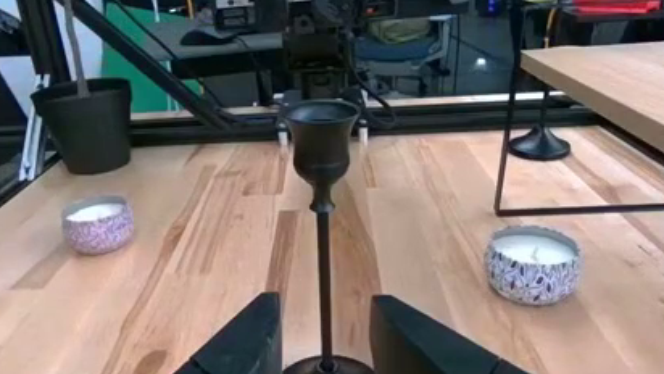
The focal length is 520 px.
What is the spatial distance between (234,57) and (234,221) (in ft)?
2.238

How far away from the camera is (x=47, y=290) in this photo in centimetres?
39.8

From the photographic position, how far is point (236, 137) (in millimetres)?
733

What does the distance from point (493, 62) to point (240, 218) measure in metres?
3.290

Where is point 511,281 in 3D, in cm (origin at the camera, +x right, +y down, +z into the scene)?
(12.2, 6.5, 36.4)

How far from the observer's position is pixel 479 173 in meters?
0.594

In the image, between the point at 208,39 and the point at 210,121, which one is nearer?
the point at 210,121

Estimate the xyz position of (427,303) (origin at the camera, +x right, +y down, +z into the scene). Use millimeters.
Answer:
(68, 84, 375)

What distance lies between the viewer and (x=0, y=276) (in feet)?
1.380

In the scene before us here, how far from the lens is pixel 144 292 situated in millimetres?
396

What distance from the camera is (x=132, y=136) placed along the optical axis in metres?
0.733

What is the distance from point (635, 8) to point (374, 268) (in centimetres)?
215.3

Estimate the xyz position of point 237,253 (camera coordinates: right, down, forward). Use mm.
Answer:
(-82, 58, 446)

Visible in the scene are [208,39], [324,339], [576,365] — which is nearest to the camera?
[324,339]

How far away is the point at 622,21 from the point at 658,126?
225.3cm

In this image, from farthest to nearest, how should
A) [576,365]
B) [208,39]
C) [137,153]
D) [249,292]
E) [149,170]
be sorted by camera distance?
[208,39] → [137,153] → [149,170] → [249,292] → [576,365]

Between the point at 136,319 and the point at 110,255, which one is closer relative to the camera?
the point at 136,319

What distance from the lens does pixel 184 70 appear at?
1.098 metres

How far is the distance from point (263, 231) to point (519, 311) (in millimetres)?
232

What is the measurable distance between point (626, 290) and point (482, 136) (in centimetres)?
35.6

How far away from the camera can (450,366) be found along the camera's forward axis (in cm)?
7.3

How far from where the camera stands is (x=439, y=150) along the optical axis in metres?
0.666

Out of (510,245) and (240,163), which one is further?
(240,163)
